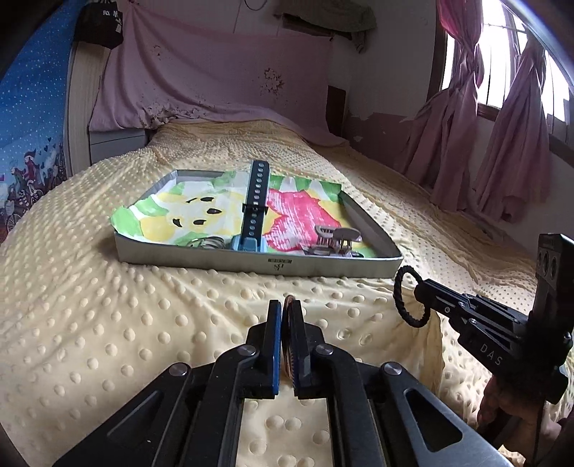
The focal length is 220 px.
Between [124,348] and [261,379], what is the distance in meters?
0.13

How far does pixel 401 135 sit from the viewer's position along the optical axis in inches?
42.26

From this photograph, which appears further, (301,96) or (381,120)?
(301,96)

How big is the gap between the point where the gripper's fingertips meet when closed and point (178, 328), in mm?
91

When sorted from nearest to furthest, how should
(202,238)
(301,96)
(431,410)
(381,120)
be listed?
1. (431,410)
2. (202,238)
3. (381,120)
4. (301,96)

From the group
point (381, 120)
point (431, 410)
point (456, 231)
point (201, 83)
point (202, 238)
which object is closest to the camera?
point (431, 410)

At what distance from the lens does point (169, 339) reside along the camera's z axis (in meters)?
0.15

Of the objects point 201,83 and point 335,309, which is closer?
point 335,309

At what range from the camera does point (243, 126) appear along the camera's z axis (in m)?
1.09

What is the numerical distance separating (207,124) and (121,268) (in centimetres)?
116.0

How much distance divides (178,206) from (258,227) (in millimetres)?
185

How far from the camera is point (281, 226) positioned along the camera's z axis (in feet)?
1.05

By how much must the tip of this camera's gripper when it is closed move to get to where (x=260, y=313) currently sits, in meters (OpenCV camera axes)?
(-0.019, 0.018, 0.049)

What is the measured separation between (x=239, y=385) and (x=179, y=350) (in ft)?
0.36

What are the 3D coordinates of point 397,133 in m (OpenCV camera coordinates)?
(0.708, -0.723, 1.099)

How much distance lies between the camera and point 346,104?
152.2cm

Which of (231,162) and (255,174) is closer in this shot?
(255,174)

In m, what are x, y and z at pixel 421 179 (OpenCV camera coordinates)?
(0.685, -0.350, 0.900)

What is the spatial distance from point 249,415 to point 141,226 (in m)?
0.24

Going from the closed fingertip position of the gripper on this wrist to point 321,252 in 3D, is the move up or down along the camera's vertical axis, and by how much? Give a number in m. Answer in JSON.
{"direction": "up", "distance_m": 0.032}

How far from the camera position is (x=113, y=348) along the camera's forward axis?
0.12 m

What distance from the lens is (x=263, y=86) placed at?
1287mm

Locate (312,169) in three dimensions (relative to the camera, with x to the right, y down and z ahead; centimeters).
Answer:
(8.8, -24.2, 63.2)

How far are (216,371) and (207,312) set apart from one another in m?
0.12

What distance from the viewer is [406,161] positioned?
3.188ft

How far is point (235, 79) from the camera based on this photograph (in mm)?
1197

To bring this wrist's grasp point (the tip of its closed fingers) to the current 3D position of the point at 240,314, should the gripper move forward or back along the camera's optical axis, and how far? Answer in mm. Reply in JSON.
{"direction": "forward", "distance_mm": 45}
